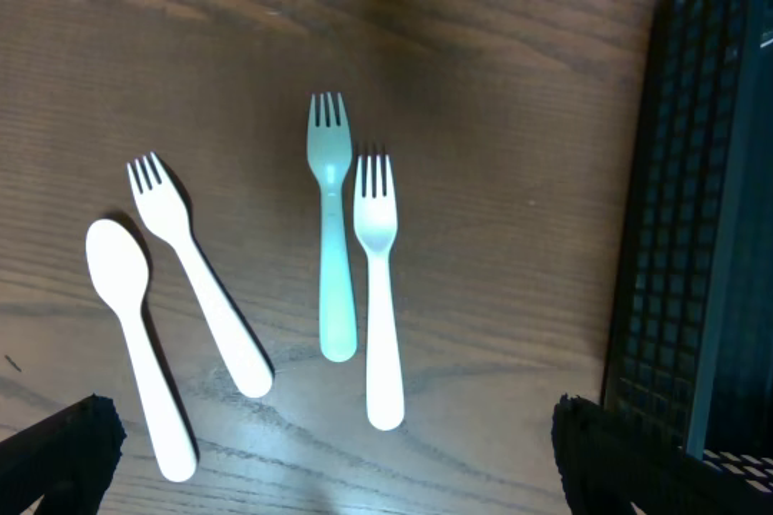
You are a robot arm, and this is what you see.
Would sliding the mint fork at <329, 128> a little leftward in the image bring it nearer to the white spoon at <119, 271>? yes
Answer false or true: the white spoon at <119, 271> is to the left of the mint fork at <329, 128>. true
